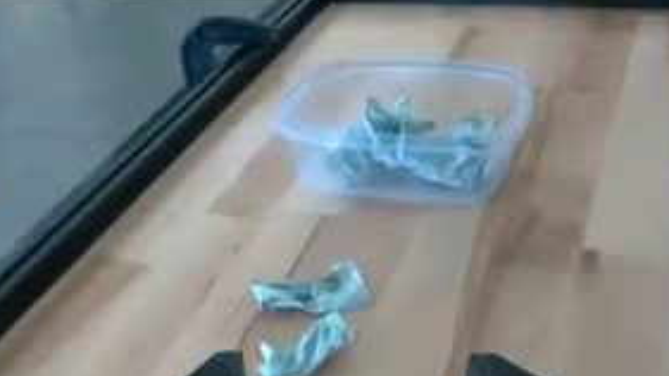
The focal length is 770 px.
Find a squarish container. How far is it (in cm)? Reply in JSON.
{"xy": [458, 91], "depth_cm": 48.9}
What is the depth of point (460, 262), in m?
0.40
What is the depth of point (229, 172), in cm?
50.6
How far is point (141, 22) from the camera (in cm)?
316.9
